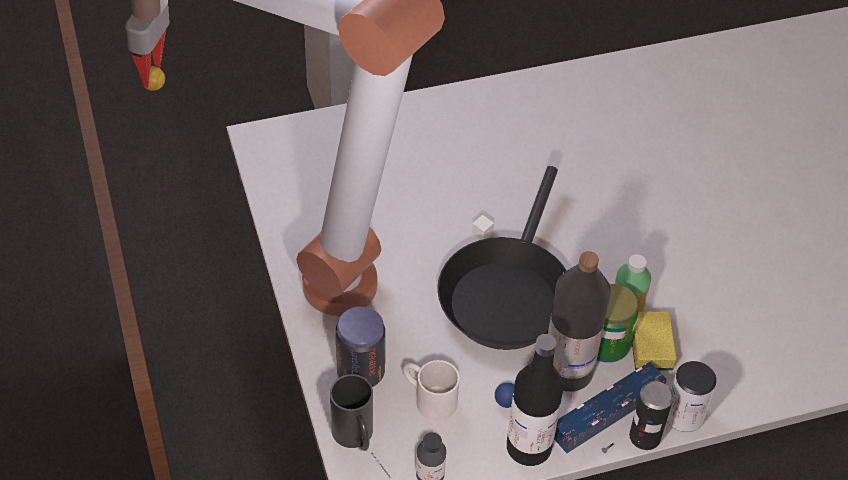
depth from camera for the bottle at pixel x=579, y=320
[A] 3.76m
[B] 1.38m
[C] 2.28m
[C] 2.28m
Less than 5m from the camera: is that where the can at pixel x=651, y=415 is?
[A] No
[B] Yes
[B] Yes
How distant is the can at pixel x=651, y=415 from the bottle at pixel x=579, y=320?
[A] 0.19m
[B] 0.10m
[A] 0.19m
What's the length of the vector from pixel x=538, y=328 to pixel x=739, y=270?
[A] 0.40m
[B] 0.15m
[C] 0.25m
[A] 0.40m
Distance, pixel x=341, y=212 to pixel x=387, y=34?
[A] 0.88m
[B] 0.47m
[B] 0.47m
Give me the depth of pixel x=647, y=140.
[A] 2.82m
[B] 4.45m
[A] 2.82m
How much is the distance from pixel x=479, y=265 to pixel x=432, y=93?
[A] 0.72m
[B] 1.16m
[C] 1.86m
[D] 0.45m
[D] 0.45m
